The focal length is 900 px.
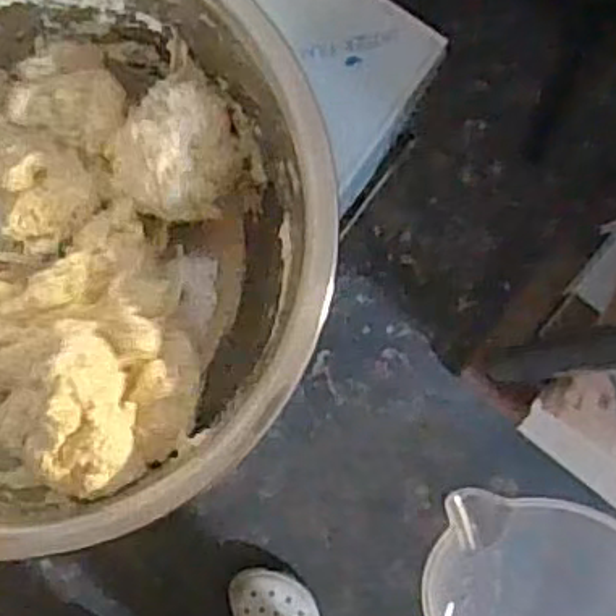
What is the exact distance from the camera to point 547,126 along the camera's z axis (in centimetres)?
137.0

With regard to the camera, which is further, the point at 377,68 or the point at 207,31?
the point at 377,68

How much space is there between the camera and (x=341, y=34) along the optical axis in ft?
2.387

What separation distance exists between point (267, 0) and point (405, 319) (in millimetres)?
683

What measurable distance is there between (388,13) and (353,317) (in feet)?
2.099

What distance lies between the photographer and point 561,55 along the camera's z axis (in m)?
1.344

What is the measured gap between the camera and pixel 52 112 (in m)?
0.639

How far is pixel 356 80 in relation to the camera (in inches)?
28.62

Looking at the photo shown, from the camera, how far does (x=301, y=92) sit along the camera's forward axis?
1.790 feet

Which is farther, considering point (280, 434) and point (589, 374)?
point (280, 434)

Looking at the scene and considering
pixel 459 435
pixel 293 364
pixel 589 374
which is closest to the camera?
pixel 293 364

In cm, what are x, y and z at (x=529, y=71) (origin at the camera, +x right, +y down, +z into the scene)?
(31.1, -33.4, 136.0)

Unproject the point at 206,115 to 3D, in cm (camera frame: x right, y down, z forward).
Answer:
(-6.7, -12.4, 59.2)

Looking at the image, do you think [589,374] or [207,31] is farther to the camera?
[589,374]

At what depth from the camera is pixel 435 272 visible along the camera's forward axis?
133.1 centimetres

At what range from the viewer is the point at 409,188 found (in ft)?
4.359

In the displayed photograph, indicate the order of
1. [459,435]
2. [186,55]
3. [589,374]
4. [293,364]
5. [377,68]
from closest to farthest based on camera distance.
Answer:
[293,364]
[186,55]
[377,68]
[589,374]
[459,435]

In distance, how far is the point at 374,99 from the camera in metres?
0.726

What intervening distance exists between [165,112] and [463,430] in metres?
0.835

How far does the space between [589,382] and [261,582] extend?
1.709 ft

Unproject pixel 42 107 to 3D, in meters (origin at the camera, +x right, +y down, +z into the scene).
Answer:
(-0.189, -0.143, 0.639)

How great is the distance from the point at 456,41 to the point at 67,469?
3.477 feet

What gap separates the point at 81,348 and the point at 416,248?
85.0 cm
